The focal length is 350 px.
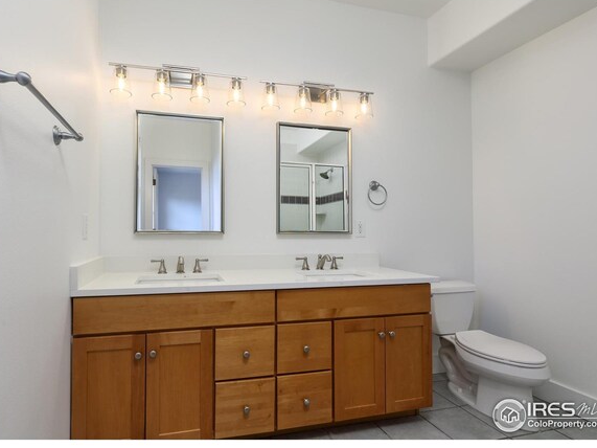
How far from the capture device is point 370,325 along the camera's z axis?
180cm

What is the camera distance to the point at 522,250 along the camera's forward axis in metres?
2.35

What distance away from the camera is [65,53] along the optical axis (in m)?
1.32

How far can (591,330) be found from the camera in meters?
1.95

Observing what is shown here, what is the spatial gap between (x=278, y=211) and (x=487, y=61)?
1878 mm

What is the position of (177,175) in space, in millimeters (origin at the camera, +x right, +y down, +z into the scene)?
(-727, -290, 2057)

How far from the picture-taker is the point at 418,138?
259cm

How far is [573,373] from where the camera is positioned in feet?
6.66

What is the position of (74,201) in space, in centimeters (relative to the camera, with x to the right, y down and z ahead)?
(-98, -10, 148)

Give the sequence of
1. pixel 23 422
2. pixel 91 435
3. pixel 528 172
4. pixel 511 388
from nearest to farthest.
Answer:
pixel 23 422 → pixel 91 435 → pixel 511 388 → pixel 528 172

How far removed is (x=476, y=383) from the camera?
7.14 feet

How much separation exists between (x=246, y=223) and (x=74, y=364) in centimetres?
115

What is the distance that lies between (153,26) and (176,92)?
40 centimetres

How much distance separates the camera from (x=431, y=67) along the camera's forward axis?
263 centimetres

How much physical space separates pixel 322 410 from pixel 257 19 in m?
2.33

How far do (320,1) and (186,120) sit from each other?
1.24 meters

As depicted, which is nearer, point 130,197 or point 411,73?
point 130,197

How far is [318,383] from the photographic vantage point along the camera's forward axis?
1708 millimetres

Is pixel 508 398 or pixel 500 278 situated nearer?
pixel 508 398

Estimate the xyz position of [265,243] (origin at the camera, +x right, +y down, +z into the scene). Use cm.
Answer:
(-22, 13, 222)

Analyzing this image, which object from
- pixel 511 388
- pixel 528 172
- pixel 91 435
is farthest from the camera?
pixel 528 172

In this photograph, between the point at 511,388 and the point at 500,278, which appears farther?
the point at 500,278

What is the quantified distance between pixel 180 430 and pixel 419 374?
1.24m
